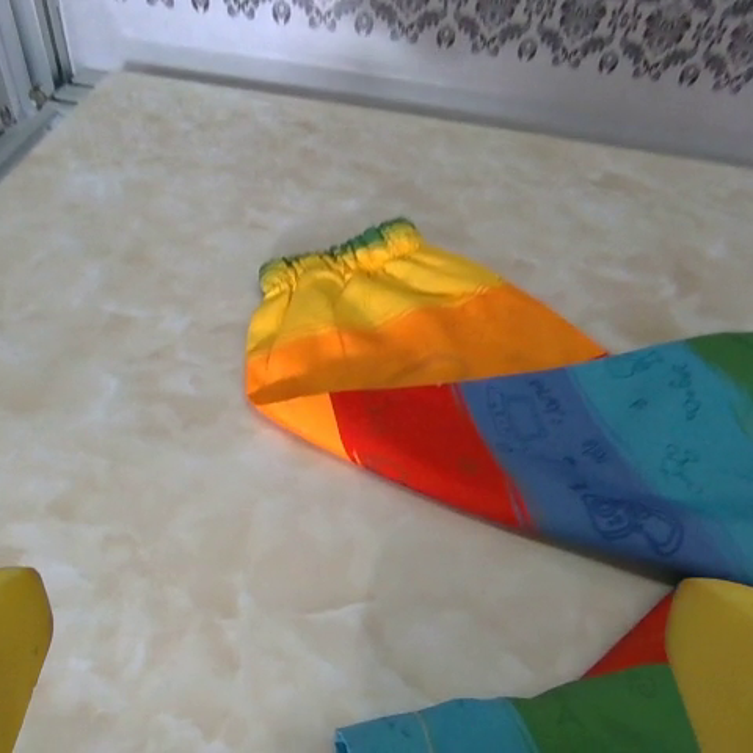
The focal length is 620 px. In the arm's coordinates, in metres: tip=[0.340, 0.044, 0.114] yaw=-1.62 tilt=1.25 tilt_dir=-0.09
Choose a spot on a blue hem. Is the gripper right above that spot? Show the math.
Blue hem: pixel (488, 730)
Spot straight below the gripper: below the picture
Gap right in the picture: about 0.044 m
Gap up in the picture: about 0.006 m
Picture right, in the arm's axes = (cos(yaw), sin(yaw)) = (cos(-1.62), sin(-1.62)) = (-0.049, -0.999)
Picture up, in the arm's axes = (-sin(yaw), cos(yaw)) = (0.999, -0.049)
Move = gap right * picture right + gap up * picture up = 0.044 * (-0.049, -0.999) + 0.006 * (0.999, -0.049) = (0.004, -0.044) m
Goal = tip + move = (0.340, 0.044) + (0.004, -0.044) = (0.344, 0.000) m
Distance to move = sqrt(0.004^2 + (-0.044)^2) = 0.044 m
Lined up (within 0.02 m)? 0.044 >= 0.02, so no
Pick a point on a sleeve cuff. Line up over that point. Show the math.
Sleeve cuff: pixel (341, 259)
Spot straight below the gripper: below the picture
Gap right in the picture: about 0.001 m
Gap up in the picture: about 0.209 m
Picture right, in the arm's axes = (cos(yaw), sin(yaw)) = (cos(-1.62), sin(-1.62)) = (-0.049, -0.999)
Picture up, in the arm's axes = (-sin(yaw), cos(yaw)) = (0.999, -0.049)
Move = gap right * picture right + gap up * picture up = 0.001 * (-0.049, -0.999) + 0.209 * (0.999, -0.049) = (0.209, -0.011) m
Goal = tip + move = (0.340, 0.044) + (0.209, -0.011) = (0.549, 0.033) m
Distance to move = sqrt(0.209^2 + (-0.011)^2) = 0.209 m
Lined up before moving (within 0.02 m)? 0.209 >= 0.02, so no
